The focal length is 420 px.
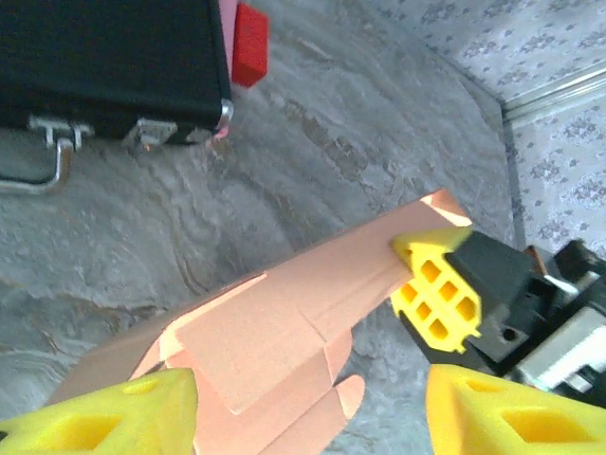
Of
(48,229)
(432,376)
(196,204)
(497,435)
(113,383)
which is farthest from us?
(196,204)

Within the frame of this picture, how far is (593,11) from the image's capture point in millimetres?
583

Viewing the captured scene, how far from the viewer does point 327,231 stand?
41.2cm

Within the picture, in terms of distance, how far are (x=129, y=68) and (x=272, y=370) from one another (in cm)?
19.7

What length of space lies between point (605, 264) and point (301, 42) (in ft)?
1.138

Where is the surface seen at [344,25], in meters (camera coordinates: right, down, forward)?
(0.049, -0.241, 0.496)

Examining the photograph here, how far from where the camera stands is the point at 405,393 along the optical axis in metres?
0.440

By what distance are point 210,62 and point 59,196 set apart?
0.433ft

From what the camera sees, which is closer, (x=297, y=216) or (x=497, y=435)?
(x=497, y=435)

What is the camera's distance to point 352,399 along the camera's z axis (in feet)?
1.261

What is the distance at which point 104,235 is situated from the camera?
278 mm

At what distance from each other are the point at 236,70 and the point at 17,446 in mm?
339

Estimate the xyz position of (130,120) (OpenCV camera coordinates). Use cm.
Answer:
(-10.5, -6.6, 25.3)

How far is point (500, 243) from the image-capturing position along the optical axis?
0.688 feet

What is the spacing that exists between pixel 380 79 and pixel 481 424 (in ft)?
1.681

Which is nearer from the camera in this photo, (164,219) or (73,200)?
(73,200)

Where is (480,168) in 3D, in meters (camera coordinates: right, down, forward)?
(0.281, -0.093, 0.655)

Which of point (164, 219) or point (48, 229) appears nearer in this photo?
point (48, 229)

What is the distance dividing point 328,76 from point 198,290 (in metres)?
0.280

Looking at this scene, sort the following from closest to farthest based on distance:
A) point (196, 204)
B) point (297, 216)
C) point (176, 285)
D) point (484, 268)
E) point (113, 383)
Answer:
point (113, 383) → point (484, 268) → point (176, 285) → point (196, 204) → point (297, 216)

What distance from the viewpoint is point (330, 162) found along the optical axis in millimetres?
434

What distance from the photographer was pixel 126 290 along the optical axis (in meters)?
0.280

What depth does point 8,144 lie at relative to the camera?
251 millimetres
